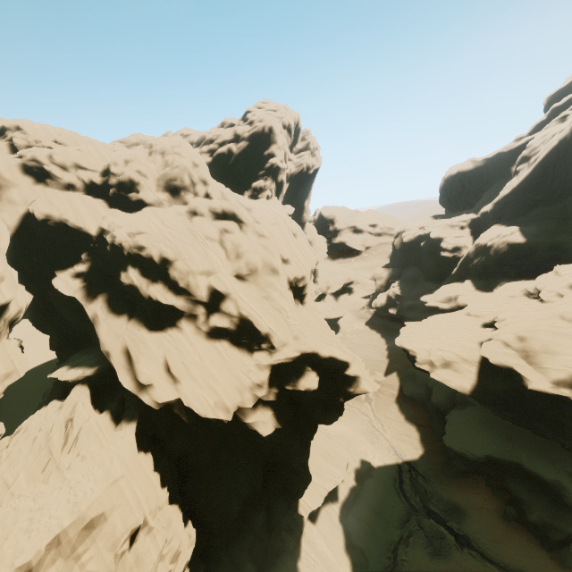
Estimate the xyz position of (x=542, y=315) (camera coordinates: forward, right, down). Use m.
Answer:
(29.39, 26.31, 3.08)

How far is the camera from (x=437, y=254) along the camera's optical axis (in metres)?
57.8

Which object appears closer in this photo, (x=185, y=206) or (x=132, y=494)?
(x=132, y=494)

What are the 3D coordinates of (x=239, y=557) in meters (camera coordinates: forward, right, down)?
(22.33, -3.59, 21.18)

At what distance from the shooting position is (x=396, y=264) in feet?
240

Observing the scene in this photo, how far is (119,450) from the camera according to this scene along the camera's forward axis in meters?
18.8

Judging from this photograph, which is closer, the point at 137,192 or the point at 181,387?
the point at 181,387

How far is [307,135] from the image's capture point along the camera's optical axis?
201 feet

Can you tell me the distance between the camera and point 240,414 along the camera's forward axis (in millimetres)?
22719

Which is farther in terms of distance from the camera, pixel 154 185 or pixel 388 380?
pixel 388 380

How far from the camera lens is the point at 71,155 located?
33.9m

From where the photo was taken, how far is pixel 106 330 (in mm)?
24500

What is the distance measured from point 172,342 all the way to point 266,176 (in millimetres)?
32640

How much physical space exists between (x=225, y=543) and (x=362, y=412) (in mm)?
29924

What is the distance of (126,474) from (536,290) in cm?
4590

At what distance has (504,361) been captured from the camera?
26.7 m

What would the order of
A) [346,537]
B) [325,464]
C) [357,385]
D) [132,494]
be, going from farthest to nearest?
[325,464] → [346,537] → [357,385] → [132,494]

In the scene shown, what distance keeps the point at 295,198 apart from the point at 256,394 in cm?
4659

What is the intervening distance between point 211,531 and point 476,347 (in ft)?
99.4

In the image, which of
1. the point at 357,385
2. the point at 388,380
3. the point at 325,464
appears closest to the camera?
the point at 357,385

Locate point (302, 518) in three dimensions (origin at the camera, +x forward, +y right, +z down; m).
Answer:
(29.97, 1.73, 24.40)

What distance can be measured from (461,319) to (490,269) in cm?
1554

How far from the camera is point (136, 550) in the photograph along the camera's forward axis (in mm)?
16891
